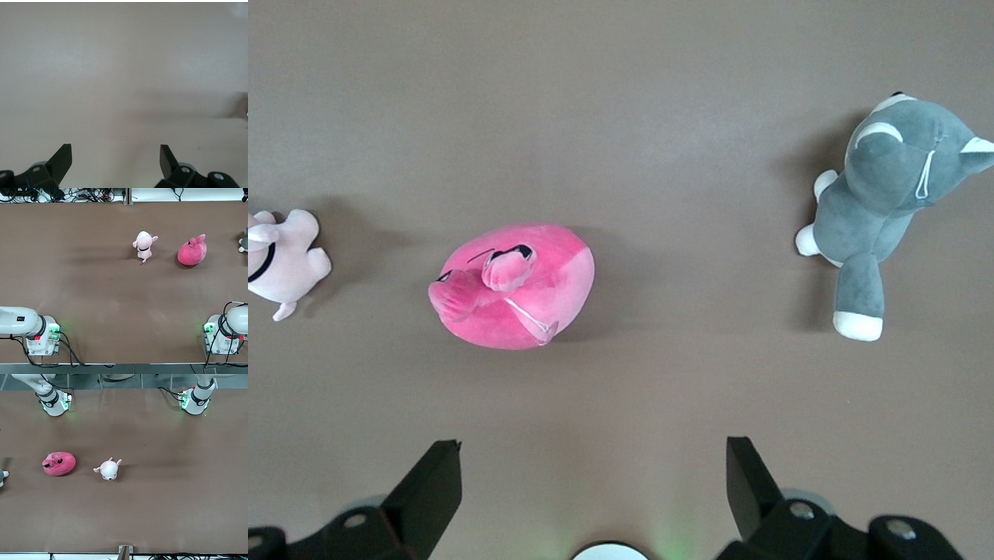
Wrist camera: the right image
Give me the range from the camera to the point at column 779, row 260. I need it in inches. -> 24.0 in
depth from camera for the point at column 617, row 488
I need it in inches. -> 26.6 in
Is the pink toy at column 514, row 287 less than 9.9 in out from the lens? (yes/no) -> no
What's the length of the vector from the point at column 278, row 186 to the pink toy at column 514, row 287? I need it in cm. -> 41.5 cm
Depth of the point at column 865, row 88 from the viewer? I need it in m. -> 0.565 m
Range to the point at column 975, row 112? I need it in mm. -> 567 mm
